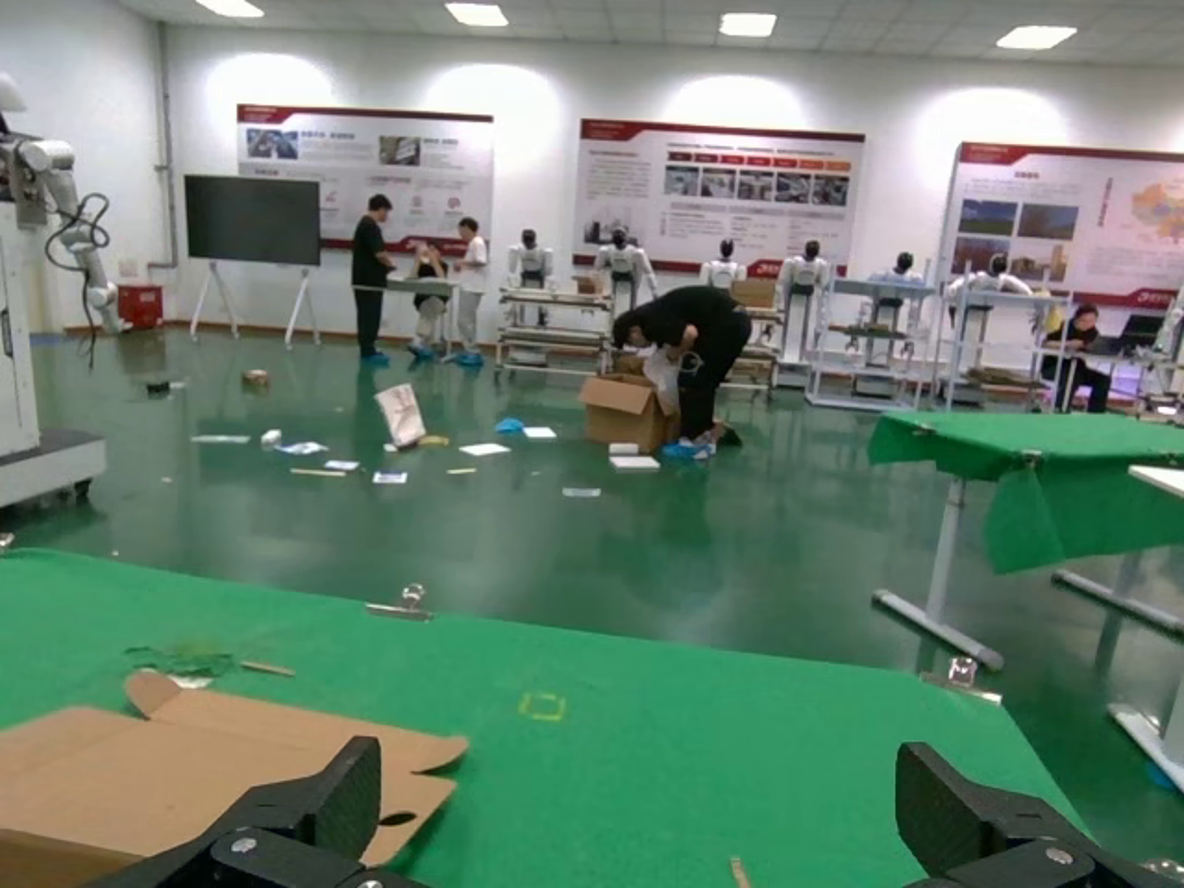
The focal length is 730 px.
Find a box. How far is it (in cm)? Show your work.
Location: (622, 411)
Endpoints: (628, 376), (628, 441)
Span in pixels = 441 - 376 = 65 px
Real span ~ 39.4 cm
Distance from the camera = focal length * real span / span in pixels = 730 * 39.4 / 65 = 442.5 cm
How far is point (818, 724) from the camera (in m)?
0.659
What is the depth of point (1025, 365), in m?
5.663
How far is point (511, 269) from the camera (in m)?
6.312
